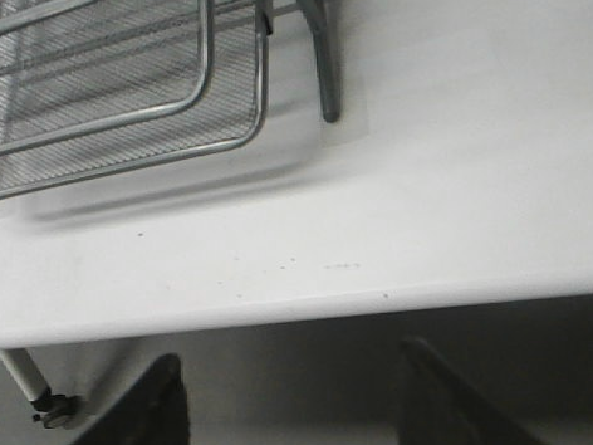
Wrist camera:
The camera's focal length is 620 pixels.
The distance from the camera to the point at x=265, y=361 is 122.2 cm.
Looking through the camera, the point at x=112, y=57 is about 46.5 cm away.
The camera depth at the point at x=454, y=363 is 108.3 cm.
Measured from the camera, the point at x=390, y=140 is 36.4 cm away.
As the crow flies, the point at x=520, y=350 to the point at x=265, y=361 is 47.3 cm.
Measured point to point, the point at x=390, y=140 and the point at x=445, y=94 are 4.0 cm apart.
